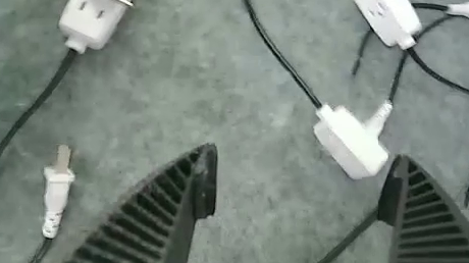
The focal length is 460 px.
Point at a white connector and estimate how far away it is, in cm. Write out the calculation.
Location: (58, 175)
Endpoints: (57, 235), (60, 145)
Size in pixels = √((60 − 57)² + (235 − 145)²) = 90 px
True size ≈ 5.3 cm
Distance = focal length × true size / size in pixels = 460 × 5.3 / 90 = 27.1 cm
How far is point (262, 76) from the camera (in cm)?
33.7
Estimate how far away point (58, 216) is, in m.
0.27
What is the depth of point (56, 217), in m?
0.27
